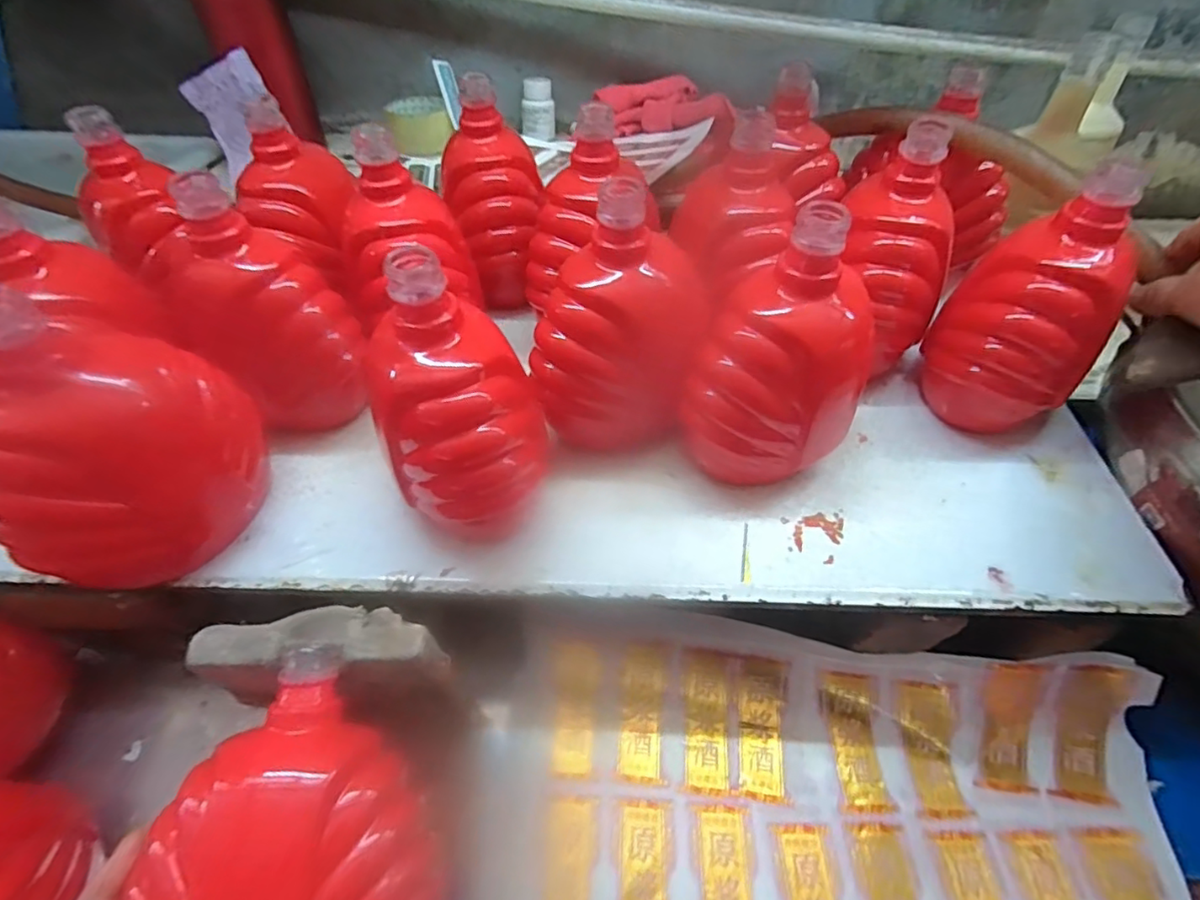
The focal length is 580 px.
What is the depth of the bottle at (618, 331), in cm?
36.0
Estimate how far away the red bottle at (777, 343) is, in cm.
33.7
